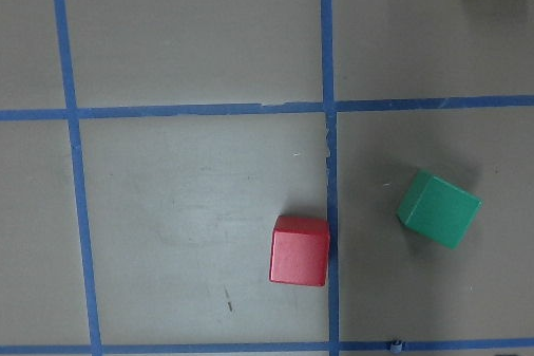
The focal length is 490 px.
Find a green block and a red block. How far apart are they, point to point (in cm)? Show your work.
Green block: pixel (440, 211), depth ≈ 41.1 cm
Red block: pixel (300, 249), depth ≈ 41.9 cm
Difference across the image ≈ 12.2 cm
Depth difference = 41.9 − 41.1 = 0.8 cm
Total distance = √(difference across the image² + depth difference²) = √(12.2² + 0.8²) = 12.2 cm
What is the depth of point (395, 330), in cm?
48.6
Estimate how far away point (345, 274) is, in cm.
47.7
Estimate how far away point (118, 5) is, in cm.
43.4
